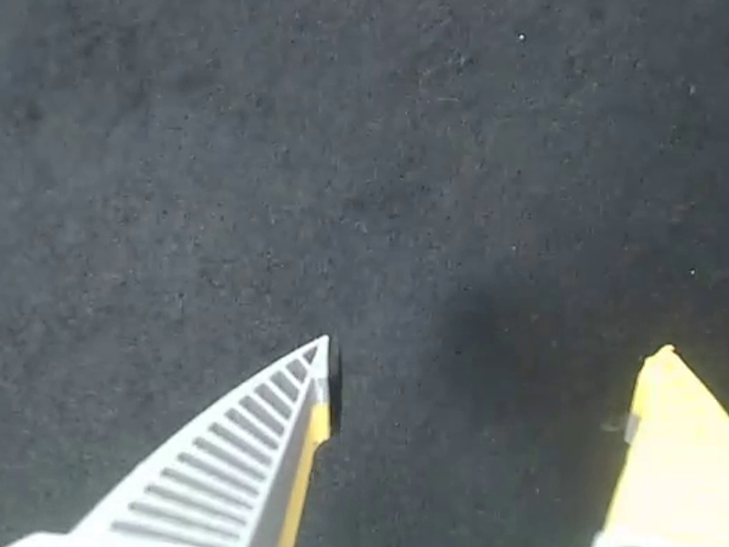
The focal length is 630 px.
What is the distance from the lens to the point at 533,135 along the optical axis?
16.3 cm

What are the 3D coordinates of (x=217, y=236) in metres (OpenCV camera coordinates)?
(-0.040, -0.010, 0.171)

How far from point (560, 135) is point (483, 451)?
0.09 m

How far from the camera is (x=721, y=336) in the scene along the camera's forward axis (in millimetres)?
168

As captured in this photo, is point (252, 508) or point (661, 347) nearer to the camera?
point (252, 508)

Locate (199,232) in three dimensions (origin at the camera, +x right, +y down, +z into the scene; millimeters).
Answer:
(-45, -11, 171)

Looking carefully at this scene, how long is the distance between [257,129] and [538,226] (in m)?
0.08

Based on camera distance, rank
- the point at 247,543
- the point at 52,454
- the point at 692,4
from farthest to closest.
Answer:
the point at 52,454
the point at 692,4
the point at 247,543

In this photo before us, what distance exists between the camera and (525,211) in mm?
166

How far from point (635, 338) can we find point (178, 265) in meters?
0.12

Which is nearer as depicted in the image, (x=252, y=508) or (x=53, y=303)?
(x=252, y=508)

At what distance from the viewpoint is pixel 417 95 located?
163 millimetres

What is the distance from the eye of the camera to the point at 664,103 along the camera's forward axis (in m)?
0.16

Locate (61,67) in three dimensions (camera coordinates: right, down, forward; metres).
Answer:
(-0.080, -0.054, 0.166)

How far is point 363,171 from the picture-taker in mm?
166

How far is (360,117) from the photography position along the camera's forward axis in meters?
0.16

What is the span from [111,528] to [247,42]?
124 millimetres

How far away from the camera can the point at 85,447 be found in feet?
0.59

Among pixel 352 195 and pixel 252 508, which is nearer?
pixel 252 508

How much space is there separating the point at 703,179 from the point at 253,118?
0.12 m

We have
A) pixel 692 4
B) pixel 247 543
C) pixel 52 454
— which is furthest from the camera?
pixel 52 454

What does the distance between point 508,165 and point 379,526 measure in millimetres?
106

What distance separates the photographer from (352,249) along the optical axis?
169 millimetres
